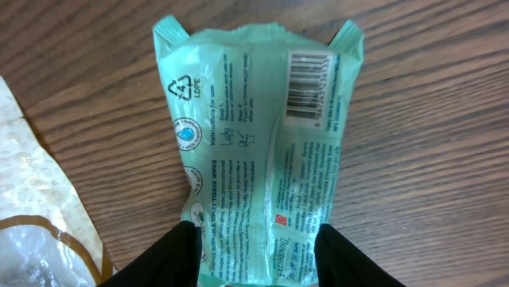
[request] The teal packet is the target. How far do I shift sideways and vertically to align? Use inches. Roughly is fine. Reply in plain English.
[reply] It needs 0 inches to the right and 2 inches up.
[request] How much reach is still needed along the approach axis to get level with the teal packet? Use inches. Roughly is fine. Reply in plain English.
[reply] 1 inch in the pointing direction.
